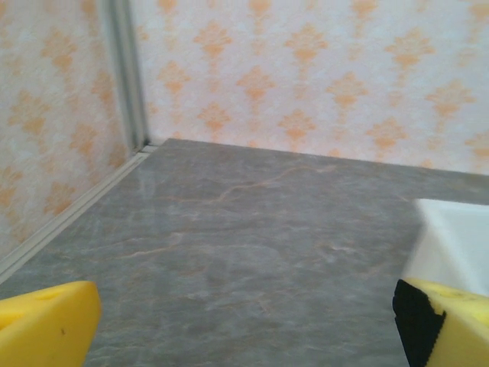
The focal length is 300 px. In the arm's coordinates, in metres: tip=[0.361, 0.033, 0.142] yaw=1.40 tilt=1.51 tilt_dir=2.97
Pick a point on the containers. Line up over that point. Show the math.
Containers: at (451, 241)
Where the gripper would land: below the picture
Offset right in the picture ≈ 0.140 m
Offset up in the picture ≈ 0.091 m
Picture right, in the arm's axes = (cos(yaw), sin(yaw)) = (cos(1.40), sin(1.40)) = (0.170, 0.985)
Picture up, in the arm's axes = (-sin(yaw), cos(yaw)) = (-0.985, 0.170)
Move = offset right × picture right + offset up × picture up = 0.140 × (0.170, 0.985) + 0.091 × (-0.985, 0.170) = (-0.066, 0.153) m
Target = tip + move = (0.361, 0.033) + (-0.066, 0.153) = (0.295, 0.186) m
Length of the move = √((-0.066)² + 0.153²) = 0.167 m
Lined up before the move (within 0.02 m)? 0.167 ≥ 0.02, so no
